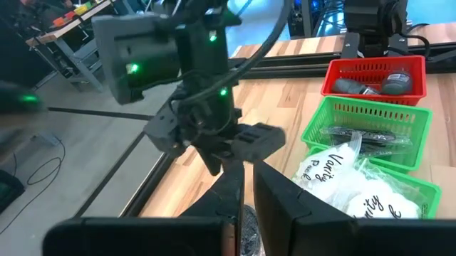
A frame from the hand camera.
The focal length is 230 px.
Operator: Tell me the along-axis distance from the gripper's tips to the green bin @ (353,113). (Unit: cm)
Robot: approximately 28.5 centimeters
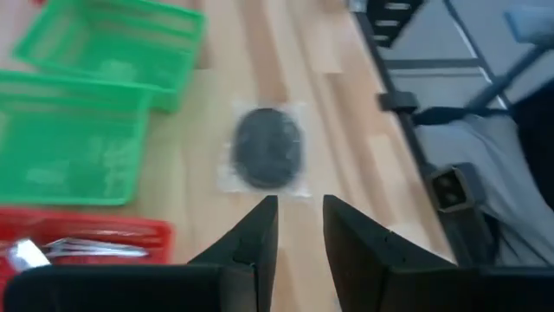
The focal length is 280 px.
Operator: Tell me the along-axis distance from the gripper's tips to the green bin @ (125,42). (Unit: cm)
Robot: approximately 27.0 centimeters
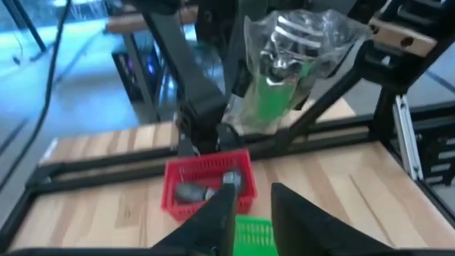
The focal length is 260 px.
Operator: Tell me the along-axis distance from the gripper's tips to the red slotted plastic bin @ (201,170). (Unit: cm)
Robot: approximately 35.7 centimeters
